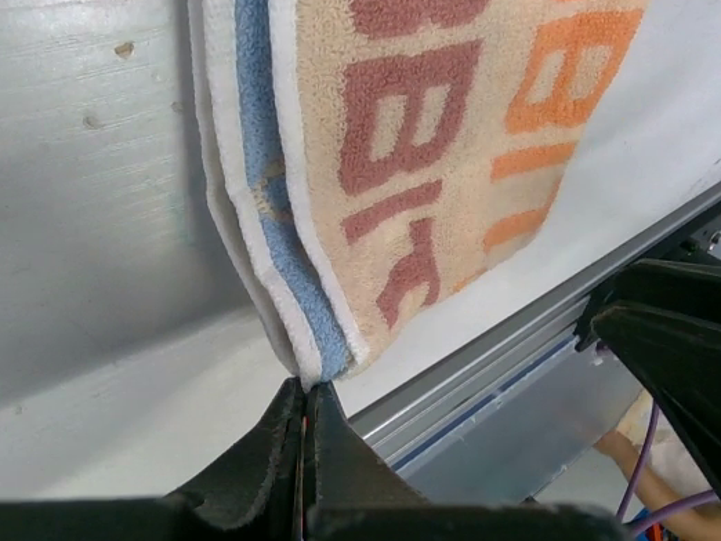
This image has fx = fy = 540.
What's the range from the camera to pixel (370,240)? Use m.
0.148m
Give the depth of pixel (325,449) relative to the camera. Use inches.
3.6in
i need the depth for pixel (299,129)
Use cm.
11.6cm
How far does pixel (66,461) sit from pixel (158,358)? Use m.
0.041m
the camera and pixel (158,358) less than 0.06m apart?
no
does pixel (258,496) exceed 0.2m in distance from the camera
no
